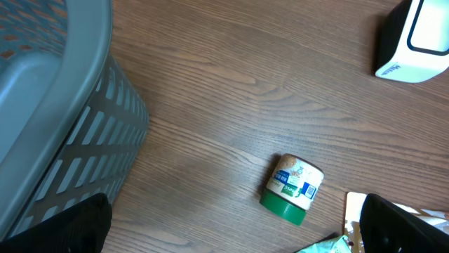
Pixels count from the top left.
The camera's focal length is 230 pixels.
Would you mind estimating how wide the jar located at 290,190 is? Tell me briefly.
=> For the jar located at 290,190, the width is 6.2 centimetres.
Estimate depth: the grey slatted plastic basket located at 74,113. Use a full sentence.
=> In this image, the depth of the grey slatted plastic basket located at 74,113 is roughly 9.9 centimetres.
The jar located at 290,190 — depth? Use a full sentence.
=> The jar located at 290,190 has a depth from the camera of 30.7 centimetres.
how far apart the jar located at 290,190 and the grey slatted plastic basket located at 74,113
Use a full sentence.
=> distance from the jar located at 290,190 to the grey slatted plastic basket located at 74,113 is roughly 27.5 centimetres
